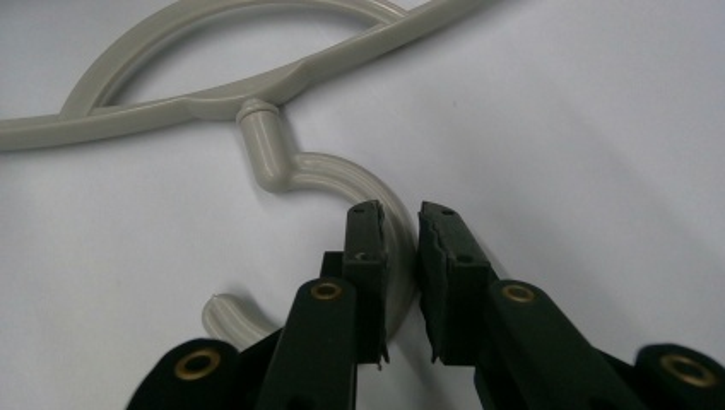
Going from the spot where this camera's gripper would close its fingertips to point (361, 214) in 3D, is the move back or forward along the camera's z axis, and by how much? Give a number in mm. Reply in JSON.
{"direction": "back", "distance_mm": 23}

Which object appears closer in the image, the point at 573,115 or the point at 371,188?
the point at 371,188

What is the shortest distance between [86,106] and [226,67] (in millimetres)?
47

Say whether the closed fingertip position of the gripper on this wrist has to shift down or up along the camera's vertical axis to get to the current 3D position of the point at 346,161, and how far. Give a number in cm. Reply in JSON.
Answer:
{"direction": "up", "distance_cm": 2.1}

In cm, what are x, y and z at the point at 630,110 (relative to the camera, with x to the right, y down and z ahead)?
(9.2, -3.3, 12.6)

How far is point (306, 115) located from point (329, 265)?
66 mm

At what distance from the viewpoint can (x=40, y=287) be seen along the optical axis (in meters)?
0.114

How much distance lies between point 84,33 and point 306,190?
121mm

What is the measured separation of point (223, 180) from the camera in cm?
12.3

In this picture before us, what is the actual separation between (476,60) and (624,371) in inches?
4.35

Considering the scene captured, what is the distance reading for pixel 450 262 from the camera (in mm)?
72

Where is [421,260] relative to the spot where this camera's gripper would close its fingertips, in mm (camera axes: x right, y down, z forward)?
(6, 5, -21)

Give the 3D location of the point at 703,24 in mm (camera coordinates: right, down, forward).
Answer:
(126, -67, 137)

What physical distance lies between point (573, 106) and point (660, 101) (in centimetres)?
3.0

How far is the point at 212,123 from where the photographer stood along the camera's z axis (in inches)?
5.08

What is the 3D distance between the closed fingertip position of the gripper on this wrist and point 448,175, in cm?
2.8

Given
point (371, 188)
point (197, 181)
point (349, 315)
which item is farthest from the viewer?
point (197, 181)

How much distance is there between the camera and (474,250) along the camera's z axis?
0.075 metres

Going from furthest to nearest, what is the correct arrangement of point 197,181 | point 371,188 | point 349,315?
point 197,181 > point 371,188 > point 349,315

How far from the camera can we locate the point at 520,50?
0.136 metres

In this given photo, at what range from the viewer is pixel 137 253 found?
4.58 inches

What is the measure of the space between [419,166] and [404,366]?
6.1 centimetres

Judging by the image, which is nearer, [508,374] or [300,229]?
[508,374]

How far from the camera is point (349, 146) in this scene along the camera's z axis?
12.5cm

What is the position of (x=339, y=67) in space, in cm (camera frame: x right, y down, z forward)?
(-0.8, -5.0, 13.3)

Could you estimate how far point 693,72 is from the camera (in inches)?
5.13

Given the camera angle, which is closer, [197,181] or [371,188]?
[371,188]
